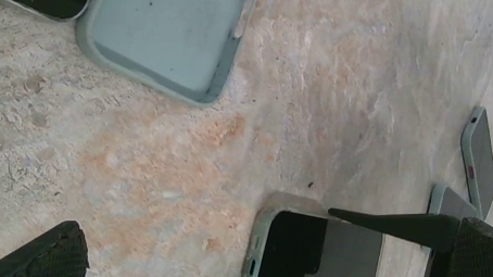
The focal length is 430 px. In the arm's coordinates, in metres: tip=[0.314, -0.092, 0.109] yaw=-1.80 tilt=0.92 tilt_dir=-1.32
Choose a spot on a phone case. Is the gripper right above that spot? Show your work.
Phone case: at (164, 21)
Spot straight below the gripper: (67, 166)
Offset right in the image ≈ 0.045 m
Offset up in the image ≈ 0.057 m
Image right, in the arm's axes = (cos(yaw), sin(yaw)) = (cos(-1.80), sin(-1.80)) = (-0.227, -0.974)
Image up, in the arm's axes = (-sin(yaw), cos(yaw)) = (0.974, -0.227)
Move = offset right × image right + offset up × image up = 0.045 × (-0.227, -0.974) + 0.057 × (0.974, -0.227) = (0.045, -0.057) m
Target = tip + move = (0.314, -0.092) + (0.045, -0.057) = (0.359, -0.149) m
Distance to move = √(0.045² + (-0.057)²) = 0.073 m
Lined up (within 0.02 m)? 0.073 ≥ 0.02, so no
